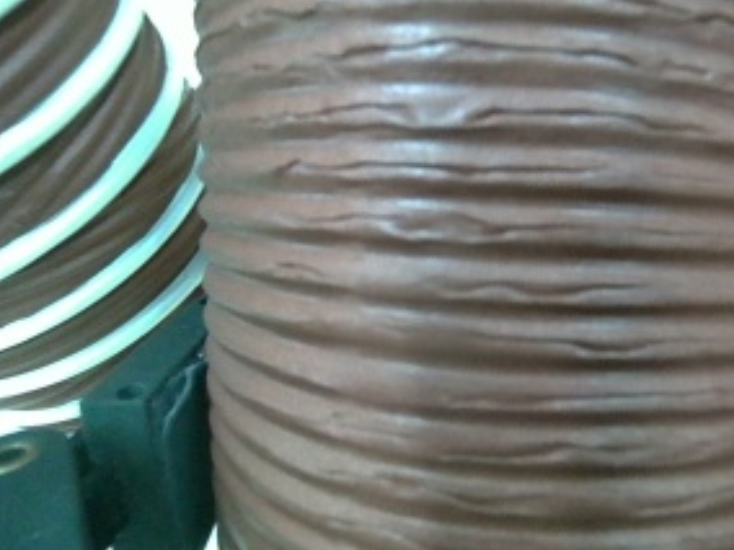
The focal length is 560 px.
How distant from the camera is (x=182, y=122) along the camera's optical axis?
0.392ft

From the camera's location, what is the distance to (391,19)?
50mm

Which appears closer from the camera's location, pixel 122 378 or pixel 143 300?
pixel 122 378

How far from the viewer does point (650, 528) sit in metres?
0.049

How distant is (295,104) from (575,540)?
0.049 metres

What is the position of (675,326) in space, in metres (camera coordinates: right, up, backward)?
(0.029, -0.005, -0.049)

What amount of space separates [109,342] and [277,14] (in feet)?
0.275

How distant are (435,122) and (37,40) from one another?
0.069m

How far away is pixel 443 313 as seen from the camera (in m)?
0.050

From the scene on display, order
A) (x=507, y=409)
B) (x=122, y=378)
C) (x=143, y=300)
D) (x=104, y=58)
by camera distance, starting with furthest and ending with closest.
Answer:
(x=143, y=300) → (x=104, y=58) → (x=122, y=378) → (x=507, y=409)

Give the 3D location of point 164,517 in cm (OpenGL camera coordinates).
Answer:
(-2.4, -2.9, -7.0)

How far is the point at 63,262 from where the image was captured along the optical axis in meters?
0.104

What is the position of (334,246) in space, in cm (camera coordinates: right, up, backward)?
(-0.3, 0.3, -5.4)

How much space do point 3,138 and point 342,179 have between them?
61 mm

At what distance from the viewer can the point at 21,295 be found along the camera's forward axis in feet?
0.340

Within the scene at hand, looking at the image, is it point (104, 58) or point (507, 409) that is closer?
point (507, 409)

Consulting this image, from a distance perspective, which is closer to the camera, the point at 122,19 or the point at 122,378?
the point at 122,378

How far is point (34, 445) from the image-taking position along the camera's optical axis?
6.8 centimetres

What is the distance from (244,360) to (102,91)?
0.202ft

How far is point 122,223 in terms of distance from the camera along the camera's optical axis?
0.108 metres

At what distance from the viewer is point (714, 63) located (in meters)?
0.049

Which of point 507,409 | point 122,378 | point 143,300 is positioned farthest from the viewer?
point 143,300
